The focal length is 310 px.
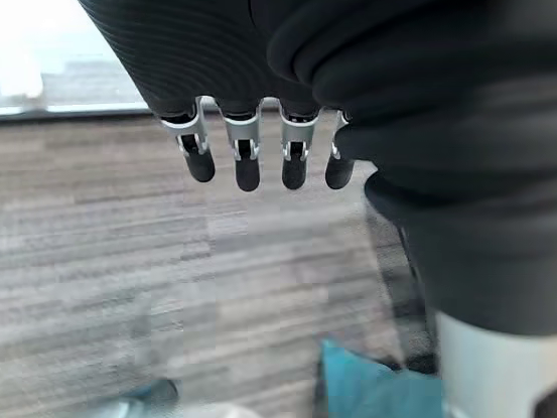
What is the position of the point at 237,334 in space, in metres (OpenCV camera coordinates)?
(-0.075, 0.229, 0.557)

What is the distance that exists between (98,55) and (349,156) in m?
0.792

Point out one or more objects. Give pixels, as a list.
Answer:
- blue cushion [381, 410]

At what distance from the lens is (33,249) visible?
1.818 feet

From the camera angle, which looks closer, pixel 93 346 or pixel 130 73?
pixel 130 73

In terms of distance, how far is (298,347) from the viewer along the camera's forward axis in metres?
0.567

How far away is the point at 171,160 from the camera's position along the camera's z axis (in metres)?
0.668

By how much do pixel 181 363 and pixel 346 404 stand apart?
0.919 ft

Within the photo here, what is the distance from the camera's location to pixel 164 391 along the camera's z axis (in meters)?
0.494

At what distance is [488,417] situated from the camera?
5.8cm

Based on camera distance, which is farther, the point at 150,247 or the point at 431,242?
the point at 150,247

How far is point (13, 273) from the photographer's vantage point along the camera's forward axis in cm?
53.4

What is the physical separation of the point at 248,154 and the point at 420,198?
0.125 meters

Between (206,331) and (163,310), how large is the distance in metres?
0.085

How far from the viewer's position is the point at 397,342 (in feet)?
1.989

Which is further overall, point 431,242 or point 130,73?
point 130,73

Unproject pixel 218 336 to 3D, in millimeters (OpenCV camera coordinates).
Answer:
(-108, 230, 551)

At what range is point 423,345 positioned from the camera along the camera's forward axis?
0.613 meters
